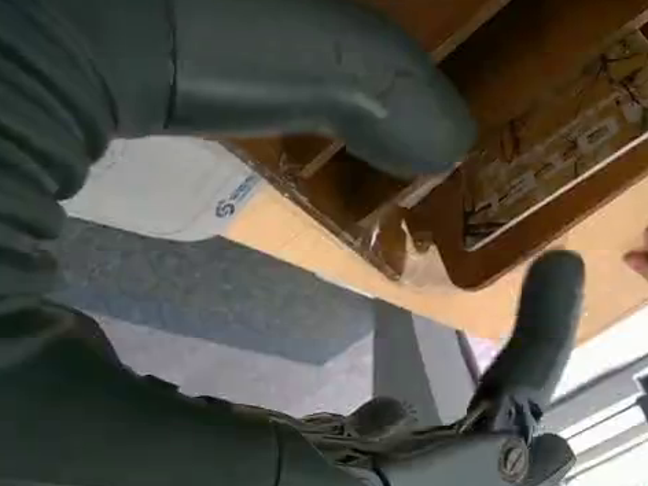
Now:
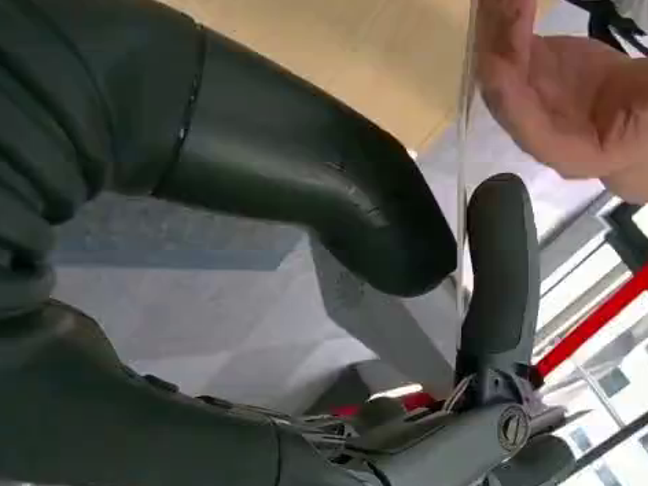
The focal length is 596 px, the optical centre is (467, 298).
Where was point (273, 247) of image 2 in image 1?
[326, 346]
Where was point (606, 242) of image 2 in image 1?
[636, 405]
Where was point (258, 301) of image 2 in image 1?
[294, 390]
